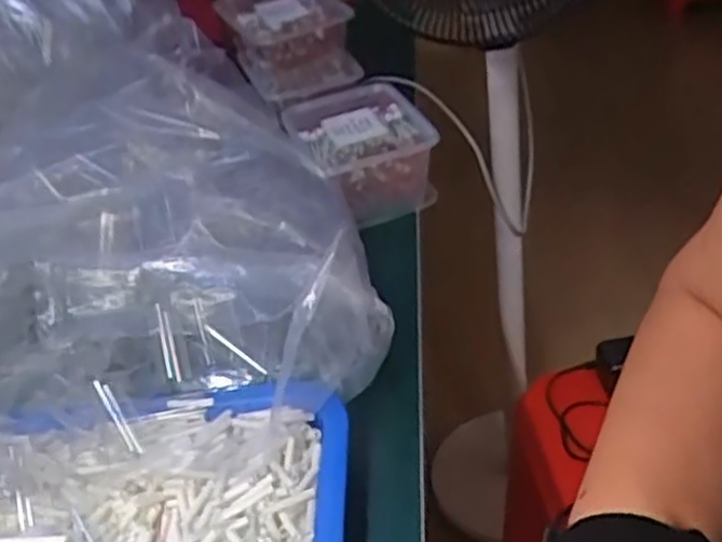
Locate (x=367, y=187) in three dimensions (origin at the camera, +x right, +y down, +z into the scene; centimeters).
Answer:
(0.6, -7.5, 70.6)

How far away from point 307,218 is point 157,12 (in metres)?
0.303

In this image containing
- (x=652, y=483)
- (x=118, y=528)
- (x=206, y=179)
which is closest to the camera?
(x=652, y=483)

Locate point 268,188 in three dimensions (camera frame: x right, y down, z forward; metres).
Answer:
(-0.069, -0.061, 0.589)

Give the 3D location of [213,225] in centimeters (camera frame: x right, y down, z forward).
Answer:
(-9.8, -3.0, 52.7)

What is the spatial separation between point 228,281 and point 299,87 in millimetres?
368

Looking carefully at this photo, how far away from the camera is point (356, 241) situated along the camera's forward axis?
1.974ft

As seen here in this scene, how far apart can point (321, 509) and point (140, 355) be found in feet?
0.488

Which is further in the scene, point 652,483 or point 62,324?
point 62,324

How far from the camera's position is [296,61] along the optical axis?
0.831 m

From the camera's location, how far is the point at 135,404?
18.98 inches

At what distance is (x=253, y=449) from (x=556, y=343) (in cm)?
155.6

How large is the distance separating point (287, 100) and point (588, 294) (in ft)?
4.584

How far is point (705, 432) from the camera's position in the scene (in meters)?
0.336

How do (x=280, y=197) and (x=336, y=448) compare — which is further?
(x=280, y=197)

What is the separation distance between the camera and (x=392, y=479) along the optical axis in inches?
19.05

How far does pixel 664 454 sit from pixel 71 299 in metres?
0.357

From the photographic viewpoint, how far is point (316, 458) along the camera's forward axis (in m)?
0.454

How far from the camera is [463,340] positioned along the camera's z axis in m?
1.722

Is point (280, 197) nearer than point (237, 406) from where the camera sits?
No

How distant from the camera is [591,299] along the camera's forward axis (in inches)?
79.35

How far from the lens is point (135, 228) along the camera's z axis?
572 millimetres

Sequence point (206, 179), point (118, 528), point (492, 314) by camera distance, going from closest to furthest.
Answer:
point (118, 528) < point (206, 179) < point (492, 314)
